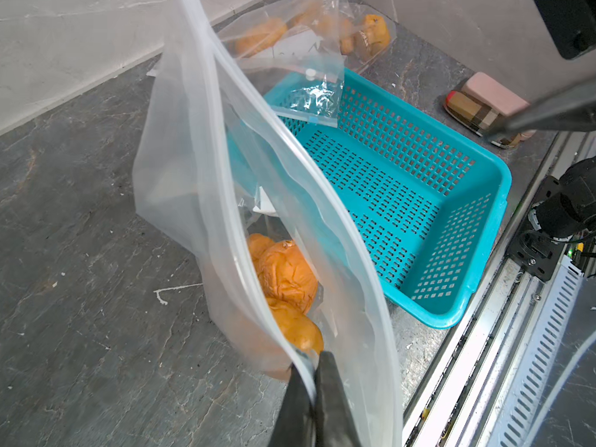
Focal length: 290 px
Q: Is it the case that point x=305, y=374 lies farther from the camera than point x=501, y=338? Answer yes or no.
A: No.
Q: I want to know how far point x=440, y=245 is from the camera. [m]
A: 0.428 m.
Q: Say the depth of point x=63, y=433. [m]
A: 0.347 m.
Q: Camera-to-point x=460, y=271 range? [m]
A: 0.339 m.
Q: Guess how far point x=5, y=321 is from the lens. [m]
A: 0.388 m.
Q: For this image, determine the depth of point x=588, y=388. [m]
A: 0.383 m.
